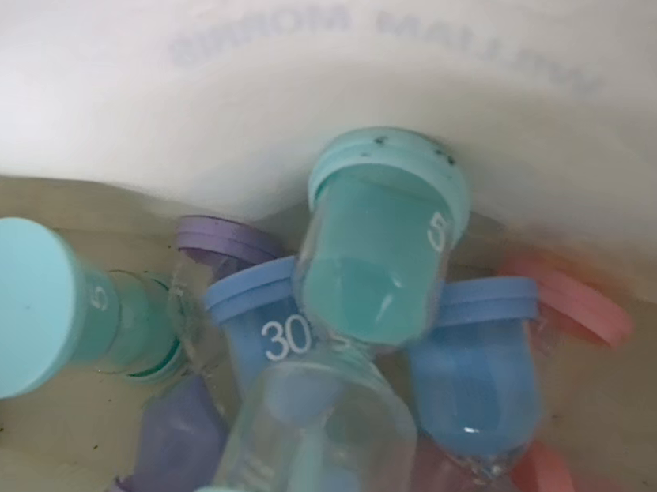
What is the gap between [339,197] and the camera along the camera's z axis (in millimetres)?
120

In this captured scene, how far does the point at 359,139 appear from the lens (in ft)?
0.383

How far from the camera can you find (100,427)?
21.7 cm

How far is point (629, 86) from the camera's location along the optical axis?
83mm

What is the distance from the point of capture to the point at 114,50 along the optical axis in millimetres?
86

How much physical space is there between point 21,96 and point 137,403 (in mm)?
153

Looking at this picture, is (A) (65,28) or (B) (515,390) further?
(B) (515,390)

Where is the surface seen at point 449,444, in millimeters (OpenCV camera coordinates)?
(32, 51, 155)

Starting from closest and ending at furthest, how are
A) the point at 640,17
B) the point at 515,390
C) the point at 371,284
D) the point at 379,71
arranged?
the point at 640,17, the point at 379,71, the point at 371,284, the point at 515,390

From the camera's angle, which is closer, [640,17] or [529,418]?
[640,17]

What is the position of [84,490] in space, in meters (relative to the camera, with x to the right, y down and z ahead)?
(-0.098, 0.090, 0.201)

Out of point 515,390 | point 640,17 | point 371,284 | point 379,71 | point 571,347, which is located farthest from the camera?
point 571,347

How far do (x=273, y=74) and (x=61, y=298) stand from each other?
0.250 ft

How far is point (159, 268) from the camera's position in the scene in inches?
8.47

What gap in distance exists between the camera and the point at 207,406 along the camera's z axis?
0.638 feet

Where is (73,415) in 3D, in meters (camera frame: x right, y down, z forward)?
(-0.111, 0.068, 0.217)

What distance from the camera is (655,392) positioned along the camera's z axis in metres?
0.198

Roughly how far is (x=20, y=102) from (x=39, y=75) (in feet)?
0.039

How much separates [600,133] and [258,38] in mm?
60

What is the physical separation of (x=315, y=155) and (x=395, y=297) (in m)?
0.035

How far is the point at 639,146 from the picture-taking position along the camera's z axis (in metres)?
0.097

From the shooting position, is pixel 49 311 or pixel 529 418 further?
pixel 529 418

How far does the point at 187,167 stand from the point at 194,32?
49 millimetres
